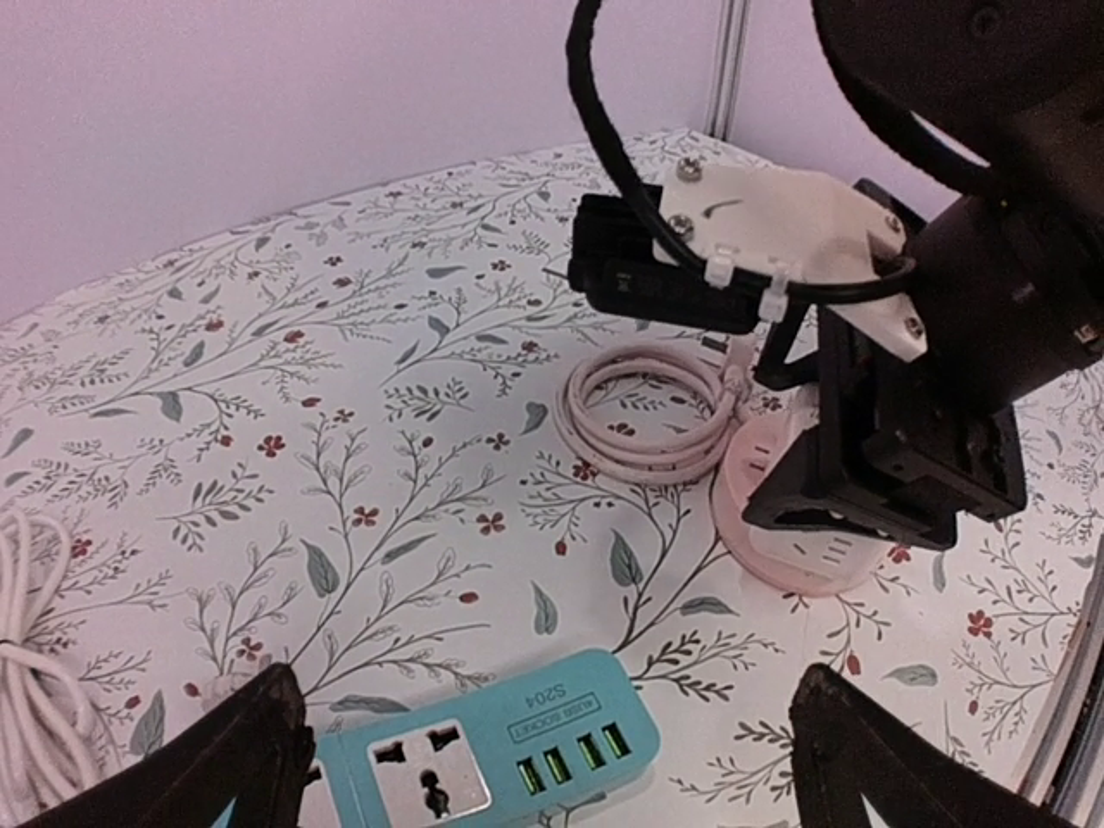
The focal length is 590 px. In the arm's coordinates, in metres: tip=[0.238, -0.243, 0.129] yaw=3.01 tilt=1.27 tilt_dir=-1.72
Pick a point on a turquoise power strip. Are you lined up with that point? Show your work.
Turquoise power strip: at (549, 737)
Where the gripper would land if lowered vertically: (529, 801)
Error right in the image ≈ 0.006 m
Error up in the image ≈ 0.023 m
Image right, in the arm's axes = (cos(yaw), sin(yaw)) = (cos(3.01), sin(3.01)) = (-0.991, 0.131)
Image up, in the arm's axes = (-sin(yaw), cos(yaw)) = (-0.131, -0.991)
Move = error right × image right + error up × image up = 0.006 × (-0.991, 0.131) + 0.023 × (-0.131, -0.991) = (-0.009, -0.022) m
Target = tip + move = (0.238, -0.243) + (-0.009, -0.022) = (0.229, -0.265) m
Distance to move = √((-0.009)² + (-0.022)²) = 0.024 m
Lined up (within 0.02 m)? 0.024 ≥ 0.02, so no
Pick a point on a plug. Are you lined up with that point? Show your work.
Plug: at (426, 771)
Where the gripper would land if lowered vertically: (529, 801)
Error right in the image ≈ -0.033 m
Error up in the image ≈ 0.009 m
Image right, in the arm's axes = (cos(yaw), sin(yaw)) = (cos(3.01), sin(3.01)) = (-0.991, 0.131)
Image up, in the arm's axes = (-sin(yaw), cos(yaw)) = (-0.131, -0.991)
Move = error right × image right + error up × image up = -0.033 × (-0.991, 0.131) + 0.009 × (-0.131, -0.991) = (0.032, -0.013) m
Target = tip + move = (0.238, -0.243) + (0.032, -0.013) = (0.270, -0.256) m
Distance to move = √(0.032² + (-0.013)²) = 0.035 m
Lined up (within 0.02 m)? 0.035 ≥ 0.02, so no
